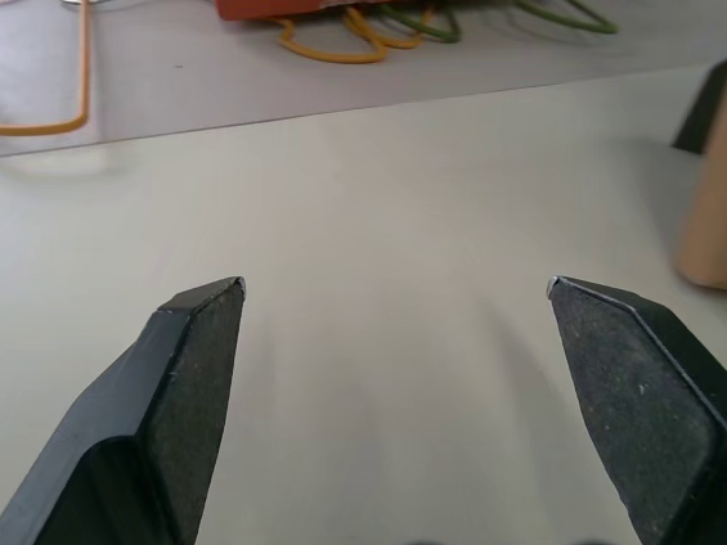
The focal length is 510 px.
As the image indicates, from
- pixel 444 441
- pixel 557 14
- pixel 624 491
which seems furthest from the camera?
pixel 557 14

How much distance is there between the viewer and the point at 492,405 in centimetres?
11.0

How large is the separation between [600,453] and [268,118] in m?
0.157

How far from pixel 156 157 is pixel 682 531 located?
0.171 metres

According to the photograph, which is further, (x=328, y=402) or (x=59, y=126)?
(x=59, y=126)

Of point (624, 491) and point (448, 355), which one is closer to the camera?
point (624, 491)

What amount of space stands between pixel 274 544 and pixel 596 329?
64mm

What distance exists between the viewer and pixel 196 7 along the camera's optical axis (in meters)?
0.265

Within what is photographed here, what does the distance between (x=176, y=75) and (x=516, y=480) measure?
0.199 m

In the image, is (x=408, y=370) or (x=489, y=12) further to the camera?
(x=489, y=12)

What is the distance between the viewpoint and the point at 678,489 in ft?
0.211

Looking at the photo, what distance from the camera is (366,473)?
10.0cm

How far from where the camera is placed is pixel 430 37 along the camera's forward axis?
0.821 feet

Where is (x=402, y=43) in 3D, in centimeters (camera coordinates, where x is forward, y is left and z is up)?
(24.0, -1.8, 10.9)

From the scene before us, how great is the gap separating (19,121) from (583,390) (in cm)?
20.2

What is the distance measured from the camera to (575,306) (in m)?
0.096

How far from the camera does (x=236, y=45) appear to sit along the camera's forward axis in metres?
0.233

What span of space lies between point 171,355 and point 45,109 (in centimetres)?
16.8

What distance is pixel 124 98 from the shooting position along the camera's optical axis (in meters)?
0.196

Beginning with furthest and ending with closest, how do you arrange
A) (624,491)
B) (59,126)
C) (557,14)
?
(557,14), (59,126), (624,491)

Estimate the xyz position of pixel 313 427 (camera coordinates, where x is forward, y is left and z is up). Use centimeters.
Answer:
(10.6, 1.0, -3.2)

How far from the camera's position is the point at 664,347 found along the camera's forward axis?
0.228ft

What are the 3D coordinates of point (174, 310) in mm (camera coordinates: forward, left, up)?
(77, 29, -6)
